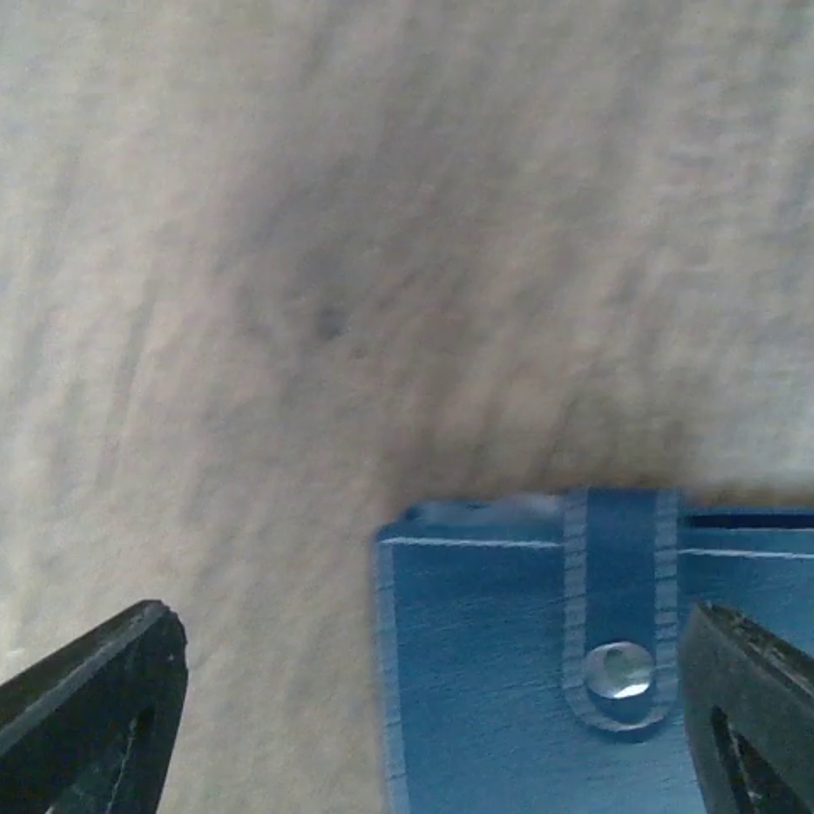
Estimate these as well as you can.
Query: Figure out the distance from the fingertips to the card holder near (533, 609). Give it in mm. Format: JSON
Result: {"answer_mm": 41}
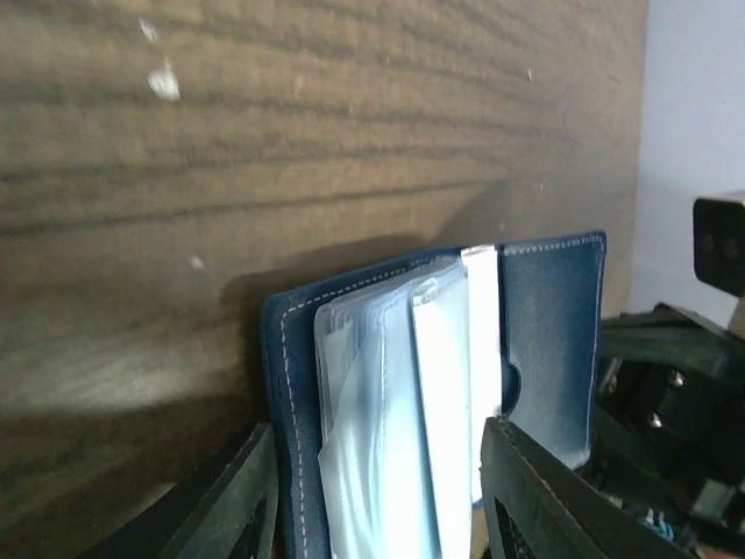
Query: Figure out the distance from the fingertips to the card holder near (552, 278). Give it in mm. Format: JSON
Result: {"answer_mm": 103}
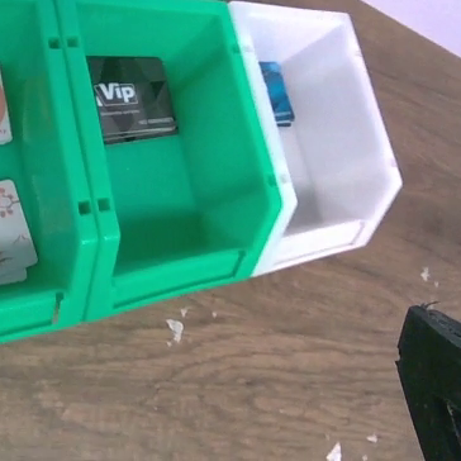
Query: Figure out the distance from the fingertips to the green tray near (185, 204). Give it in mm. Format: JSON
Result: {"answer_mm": 266}
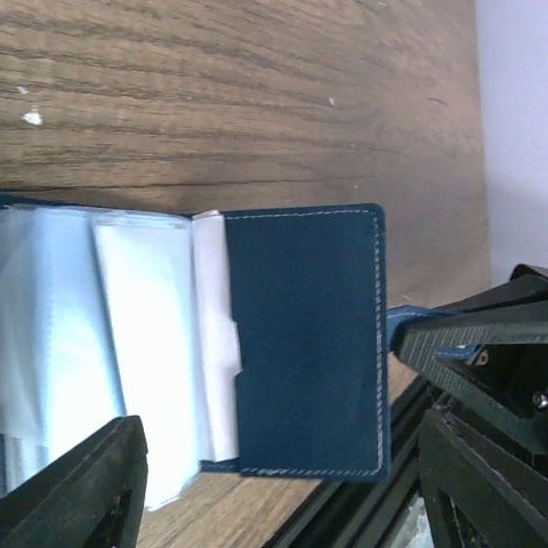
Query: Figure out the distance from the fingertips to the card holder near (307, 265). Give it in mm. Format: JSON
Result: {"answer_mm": 77}
